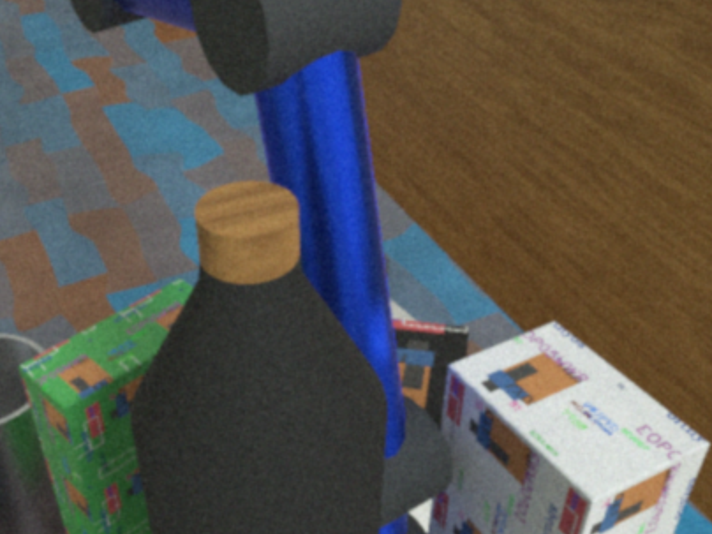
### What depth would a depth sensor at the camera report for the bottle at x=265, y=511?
27.4 centimeters.

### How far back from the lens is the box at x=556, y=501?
39.6 centimeters.

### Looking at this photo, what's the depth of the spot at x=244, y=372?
26.6 centimeters.

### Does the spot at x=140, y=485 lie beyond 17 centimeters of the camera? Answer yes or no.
Yes.

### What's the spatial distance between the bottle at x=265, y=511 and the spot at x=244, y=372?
4.5 centimeters.

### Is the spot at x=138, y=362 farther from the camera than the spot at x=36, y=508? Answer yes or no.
No.

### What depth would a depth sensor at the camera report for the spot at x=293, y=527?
28.2 centimeters.

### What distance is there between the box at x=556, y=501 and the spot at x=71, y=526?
23.0 centimeters.

